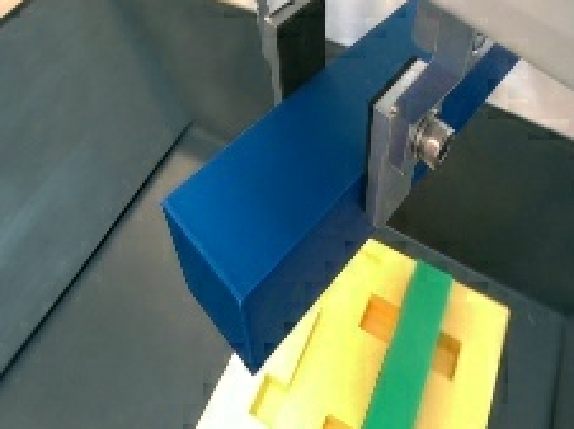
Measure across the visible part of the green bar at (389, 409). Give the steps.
True size ~ 3.9 cm
Opposite edges: (369, 404), (415, 417)
Size in the image = sqrt((415 - 369)**2 + (417 - 404)**2) = 48 px
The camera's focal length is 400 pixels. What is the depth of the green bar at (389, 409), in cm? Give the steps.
Depth = focal length * true size / size in the image = 400 * 3.9 / 48 = 32.5 cm
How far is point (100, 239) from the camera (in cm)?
49.5
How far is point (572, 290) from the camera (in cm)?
42.8
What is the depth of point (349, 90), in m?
0.149
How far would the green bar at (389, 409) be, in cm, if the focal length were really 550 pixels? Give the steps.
Depth = focal length * true size / size in the image = 550 * 3.9 / 48 = 44.7 cm
